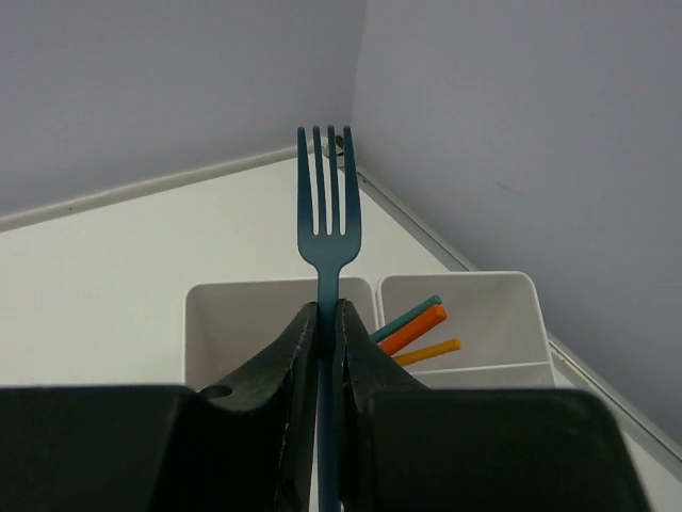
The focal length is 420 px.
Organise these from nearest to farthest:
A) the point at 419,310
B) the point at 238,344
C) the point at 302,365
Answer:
the point at 302,365 → the point at 419,310 → the point at 238,344

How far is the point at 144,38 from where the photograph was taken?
384 mm

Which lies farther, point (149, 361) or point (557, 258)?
point (557, 258)

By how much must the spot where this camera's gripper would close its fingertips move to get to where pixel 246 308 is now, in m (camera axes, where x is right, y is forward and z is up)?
(-0.045, 0.069, -0.007)

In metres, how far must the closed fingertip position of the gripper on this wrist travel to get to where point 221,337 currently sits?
0.102

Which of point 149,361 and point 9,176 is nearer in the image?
point 149,361

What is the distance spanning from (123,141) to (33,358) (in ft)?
0.774

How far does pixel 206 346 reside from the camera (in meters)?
0.228

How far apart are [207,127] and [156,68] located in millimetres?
86

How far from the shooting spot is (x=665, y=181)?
303mm

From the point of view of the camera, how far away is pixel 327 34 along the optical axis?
19.26 inches

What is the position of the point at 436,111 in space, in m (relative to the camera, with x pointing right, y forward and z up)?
(0.102, 0.458, 0.161)

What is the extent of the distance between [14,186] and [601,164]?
20.82 inches

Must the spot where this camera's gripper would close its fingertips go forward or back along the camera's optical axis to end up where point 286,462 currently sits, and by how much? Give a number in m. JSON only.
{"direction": "back", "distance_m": 0.069}

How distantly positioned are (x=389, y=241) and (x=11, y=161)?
14.55 inches

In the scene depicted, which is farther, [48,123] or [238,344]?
[48,123]

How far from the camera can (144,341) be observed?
0.323 m

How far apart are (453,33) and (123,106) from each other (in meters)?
0.331

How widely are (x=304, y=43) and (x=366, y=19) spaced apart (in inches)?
3.25

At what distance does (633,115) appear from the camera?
305mm

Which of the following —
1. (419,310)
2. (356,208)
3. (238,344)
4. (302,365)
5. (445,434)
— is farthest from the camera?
(238,344)

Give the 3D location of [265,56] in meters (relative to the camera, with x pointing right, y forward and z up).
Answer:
(-0.086, 0.466, 0.226)

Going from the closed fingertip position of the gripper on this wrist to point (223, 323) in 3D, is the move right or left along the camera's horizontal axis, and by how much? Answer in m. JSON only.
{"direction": "left", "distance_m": 0.058}

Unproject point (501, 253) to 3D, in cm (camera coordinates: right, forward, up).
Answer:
(16.9, 44.9, 0.6)

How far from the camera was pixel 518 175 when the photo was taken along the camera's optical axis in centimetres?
40.4

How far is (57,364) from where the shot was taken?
0.301 meters

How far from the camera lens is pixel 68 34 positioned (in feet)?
1.144
